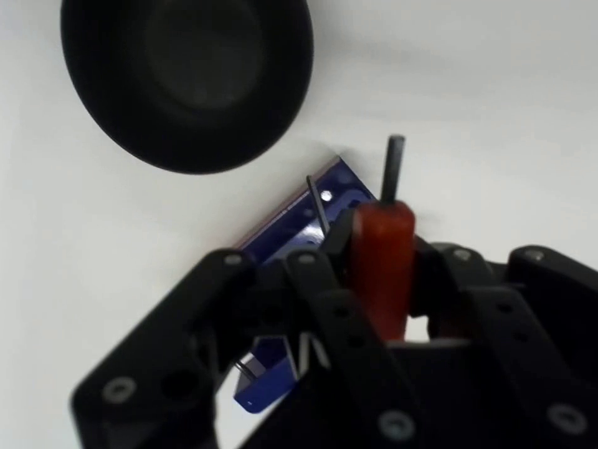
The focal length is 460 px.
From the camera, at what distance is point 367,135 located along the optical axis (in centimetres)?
39.1

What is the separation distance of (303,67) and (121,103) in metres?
0.138

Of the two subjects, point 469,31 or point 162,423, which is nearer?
point 162,423

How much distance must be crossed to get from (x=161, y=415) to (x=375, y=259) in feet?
0.264

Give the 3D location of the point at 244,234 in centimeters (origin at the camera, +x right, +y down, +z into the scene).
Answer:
(-5.2, 1.0, 43.1)

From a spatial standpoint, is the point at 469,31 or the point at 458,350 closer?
the point at 458,350

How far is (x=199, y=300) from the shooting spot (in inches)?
4.15

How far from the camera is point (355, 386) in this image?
7.6 cm

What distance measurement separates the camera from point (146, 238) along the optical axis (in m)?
0.429

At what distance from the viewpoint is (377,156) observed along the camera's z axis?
1.304 ft

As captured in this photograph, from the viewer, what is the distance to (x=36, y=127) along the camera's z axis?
0.395 metres

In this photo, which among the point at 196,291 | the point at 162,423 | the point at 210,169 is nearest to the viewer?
the point at 162,423

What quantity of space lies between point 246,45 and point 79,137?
17.0 centimetres

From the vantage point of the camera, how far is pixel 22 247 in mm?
434

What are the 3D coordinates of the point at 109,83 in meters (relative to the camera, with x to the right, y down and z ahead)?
(-0.139, -0.103, 0.335)

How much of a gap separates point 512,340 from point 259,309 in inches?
2.37

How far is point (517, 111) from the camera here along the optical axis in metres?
0.377

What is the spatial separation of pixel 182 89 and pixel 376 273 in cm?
27.9

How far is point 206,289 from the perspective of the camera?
0.109 m

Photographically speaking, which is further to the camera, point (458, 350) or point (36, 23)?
point (36, 23)

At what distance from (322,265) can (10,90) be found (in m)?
0.385

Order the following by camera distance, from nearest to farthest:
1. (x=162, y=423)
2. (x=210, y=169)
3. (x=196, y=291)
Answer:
(x=162, y=423)
(x=196, y=291)
(x=210, y=169)

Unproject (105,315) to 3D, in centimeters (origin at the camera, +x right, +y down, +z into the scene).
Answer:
(-19.2, 9.0, 45.2)
